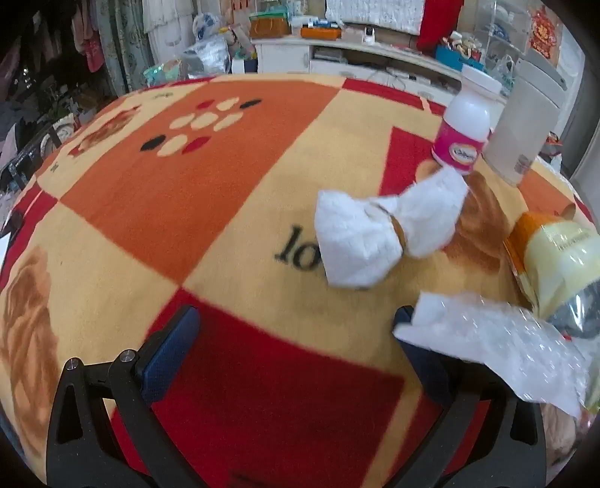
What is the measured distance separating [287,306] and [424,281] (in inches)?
3.06

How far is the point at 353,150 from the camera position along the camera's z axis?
0.184 meters

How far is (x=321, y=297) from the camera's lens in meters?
0.112

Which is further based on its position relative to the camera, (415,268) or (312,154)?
(312,154)

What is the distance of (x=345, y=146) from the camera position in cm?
18.7

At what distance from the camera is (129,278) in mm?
114

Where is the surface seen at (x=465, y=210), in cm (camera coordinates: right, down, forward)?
(13.2, -2.7, 14.4)

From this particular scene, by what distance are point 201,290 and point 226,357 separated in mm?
38

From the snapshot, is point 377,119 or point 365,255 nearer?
point 365,255

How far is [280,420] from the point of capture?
0.079 m

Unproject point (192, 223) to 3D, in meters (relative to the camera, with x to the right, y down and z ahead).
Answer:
(-0.067, -0.014, 0.138)

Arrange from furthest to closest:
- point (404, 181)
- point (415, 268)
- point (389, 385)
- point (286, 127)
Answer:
point (286, 127) → point (404, 181) → point (415, 268) → point (389, 385)

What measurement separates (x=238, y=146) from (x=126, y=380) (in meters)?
0.188

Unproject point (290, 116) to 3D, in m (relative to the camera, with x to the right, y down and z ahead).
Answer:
(-0.007, -0.136, 0.218)

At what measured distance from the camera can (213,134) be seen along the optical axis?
0.199 meters

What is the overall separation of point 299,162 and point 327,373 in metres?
0.147

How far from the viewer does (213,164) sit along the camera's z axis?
172 millimetres

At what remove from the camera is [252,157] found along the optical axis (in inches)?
6.91

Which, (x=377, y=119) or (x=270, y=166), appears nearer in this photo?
(x=270, y=166)

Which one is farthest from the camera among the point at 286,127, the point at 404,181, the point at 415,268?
the point at 286,127

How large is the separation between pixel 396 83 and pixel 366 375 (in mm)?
1724

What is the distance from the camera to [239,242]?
0.426ft

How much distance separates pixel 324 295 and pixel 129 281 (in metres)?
0.116
